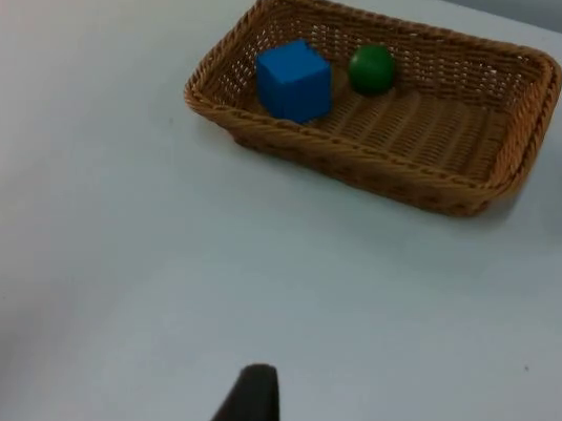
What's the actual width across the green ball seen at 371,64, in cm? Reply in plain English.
To fit around the green ball seen at 371,64, the fingers should spread 4.2 cm.

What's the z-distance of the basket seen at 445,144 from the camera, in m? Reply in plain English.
The camera sees the basket seen at 445,144 at a depth of 0.563 m.

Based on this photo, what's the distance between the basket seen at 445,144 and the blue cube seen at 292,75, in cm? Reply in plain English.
As the crow flies, the basket seen at 445,144 to the blue cube seen at 292,75 is 14.7 cm.

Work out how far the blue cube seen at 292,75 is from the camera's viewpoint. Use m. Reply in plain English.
The blue cube seen at 292,75 has a depth from the camera of 0.542 m.

